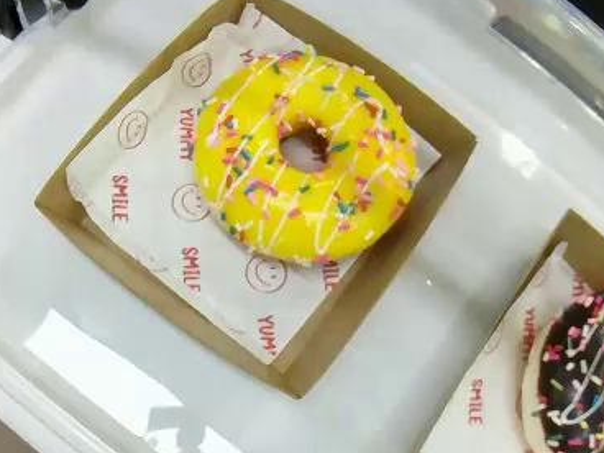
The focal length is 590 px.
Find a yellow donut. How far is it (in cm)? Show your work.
Pixel: (288, 212)
Opposite edges: (231, 76), (375, 241)
Size in pixels = sqrt((375 - 231)**2 + (241 - 76)**2) = 219 px
Real size ~ 9.1 cm
Depth = focal length * real size / size in pixels = 590 * 9.1 / 219 = 24.5 cm
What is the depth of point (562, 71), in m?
0.290
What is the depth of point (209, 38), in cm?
24.9
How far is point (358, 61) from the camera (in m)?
0.247
